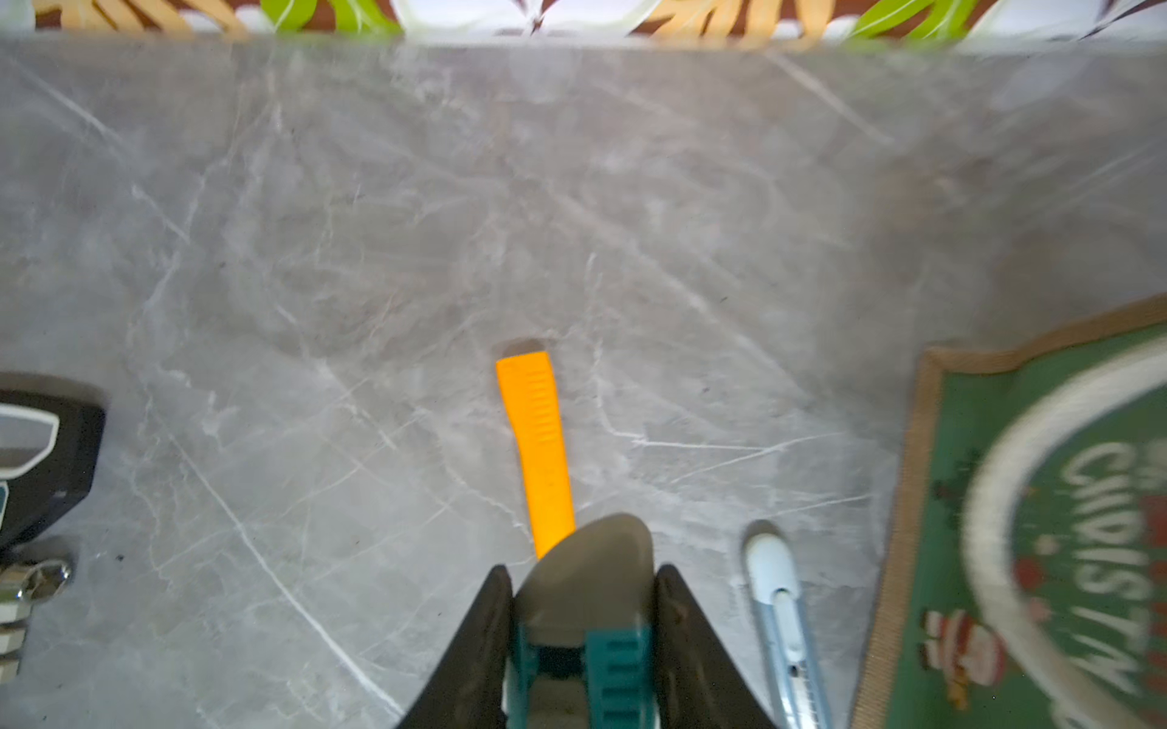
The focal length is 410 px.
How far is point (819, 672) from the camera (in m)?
0.229
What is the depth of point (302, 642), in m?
0.232
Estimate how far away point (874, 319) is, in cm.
28.8
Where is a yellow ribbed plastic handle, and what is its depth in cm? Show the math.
Location: (524, 373)
Opposite edges: (520, 458), (565, 449)
Apparent span = sqrt((565 - 520)^2 + (458 - 449)^2) = 46 px
Real span: about 2.8 cm
Depth = focal length * real span / apparent span = 410 * 2.8 / 46 = 25.0 cm
